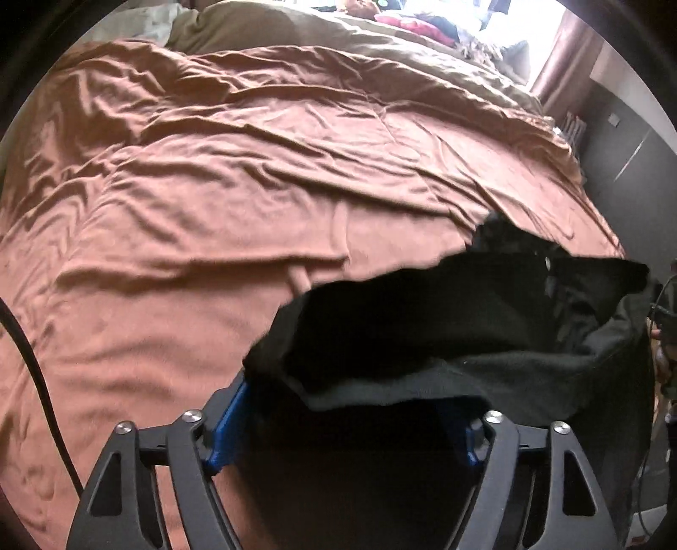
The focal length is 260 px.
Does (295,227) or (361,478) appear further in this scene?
(295,227)

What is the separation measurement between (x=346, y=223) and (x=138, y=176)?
0.24 metres

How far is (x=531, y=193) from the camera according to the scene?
365 millimetres

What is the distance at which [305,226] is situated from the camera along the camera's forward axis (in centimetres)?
20.4

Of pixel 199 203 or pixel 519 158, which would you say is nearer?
pixel 199 203

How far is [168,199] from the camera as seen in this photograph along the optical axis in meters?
0.19

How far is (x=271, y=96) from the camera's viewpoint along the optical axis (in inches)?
13.27

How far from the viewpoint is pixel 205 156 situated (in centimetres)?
23.0

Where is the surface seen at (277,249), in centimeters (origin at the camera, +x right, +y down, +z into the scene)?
(-4.6, -3.2, 18.3)

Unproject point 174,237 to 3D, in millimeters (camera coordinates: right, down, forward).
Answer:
(-131, -44, 171)

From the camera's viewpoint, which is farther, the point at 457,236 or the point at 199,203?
the point at 457,236

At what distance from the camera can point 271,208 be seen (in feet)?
0.68

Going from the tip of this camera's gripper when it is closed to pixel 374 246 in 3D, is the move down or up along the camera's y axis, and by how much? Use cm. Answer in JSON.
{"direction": "up", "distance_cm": 7.3}

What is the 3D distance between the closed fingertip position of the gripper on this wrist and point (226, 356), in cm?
6.7

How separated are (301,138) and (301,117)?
0.08 meters

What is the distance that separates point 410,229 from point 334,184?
0.275ft

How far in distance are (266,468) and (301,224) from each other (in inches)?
6.90

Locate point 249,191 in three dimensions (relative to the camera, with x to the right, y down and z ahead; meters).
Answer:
(-0.083, -0.094, 0.214)

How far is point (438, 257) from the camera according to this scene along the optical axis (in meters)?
0.22

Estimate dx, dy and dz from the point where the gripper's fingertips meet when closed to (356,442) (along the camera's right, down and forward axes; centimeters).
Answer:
(0.8, 4.0, -1.5)

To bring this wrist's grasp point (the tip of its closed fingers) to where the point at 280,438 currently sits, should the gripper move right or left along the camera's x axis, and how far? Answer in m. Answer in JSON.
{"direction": "left", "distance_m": 0.030}

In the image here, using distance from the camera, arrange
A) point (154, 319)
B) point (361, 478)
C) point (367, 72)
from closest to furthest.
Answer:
point (361, 478)
point (154, 319)
point (367, 72)

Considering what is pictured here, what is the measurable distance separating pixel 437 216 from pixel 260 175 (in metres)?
0.18

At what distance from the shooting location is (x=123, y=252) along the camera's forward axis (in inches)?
6.02

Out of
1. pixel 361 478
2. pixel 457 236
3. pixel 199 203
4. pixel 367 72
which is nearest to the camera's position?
pixel 361 478

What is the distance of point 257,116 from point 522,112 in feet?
2.96

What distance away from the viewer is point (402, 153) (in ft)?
1.02
